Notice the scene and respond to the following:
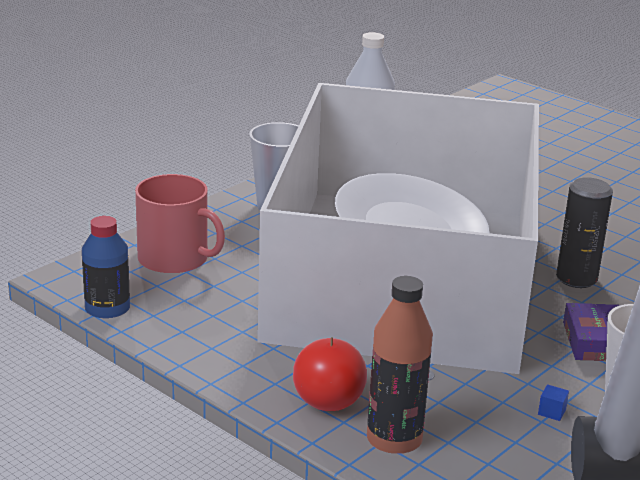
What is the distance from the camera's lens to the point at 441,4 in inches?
189.36

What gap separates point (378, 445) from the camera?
49.30 inches

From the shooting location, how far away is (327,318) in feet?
4.564

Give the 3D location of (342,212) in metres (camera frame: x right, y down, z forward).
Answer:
(0.028, -0.034, 1.506)

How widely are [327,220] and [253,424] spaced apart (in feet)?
0.763

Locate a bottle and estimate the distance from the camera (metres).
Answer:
[400,371], 1.202 metres

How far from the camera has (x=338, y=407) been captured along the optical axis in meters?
1.286

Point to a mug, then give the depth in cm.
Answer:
(174, 225), 152.2 cm

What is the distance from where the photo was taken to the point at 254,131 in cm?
169.2

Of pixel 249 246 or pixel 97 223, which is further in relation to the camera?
pixel 249 246

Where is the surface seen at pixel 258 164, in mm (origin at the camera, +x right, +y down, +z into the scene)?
(-83, -102, 1672)

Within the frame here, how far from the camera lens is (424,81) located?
4055 millimetres

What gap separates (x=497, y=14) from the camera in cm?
472.6

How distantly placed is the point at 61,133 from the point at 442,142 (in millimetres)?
2085

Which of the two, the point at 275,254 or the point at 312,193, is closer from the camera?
the point at 275,254

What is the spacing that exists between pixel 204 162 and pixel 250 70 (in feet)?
2.447

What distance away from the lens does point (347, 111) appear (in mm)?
1697

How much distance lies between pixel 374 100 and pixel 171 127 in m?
2.020

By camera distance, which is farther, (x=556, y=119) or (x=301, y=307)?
(x=556, y=119)
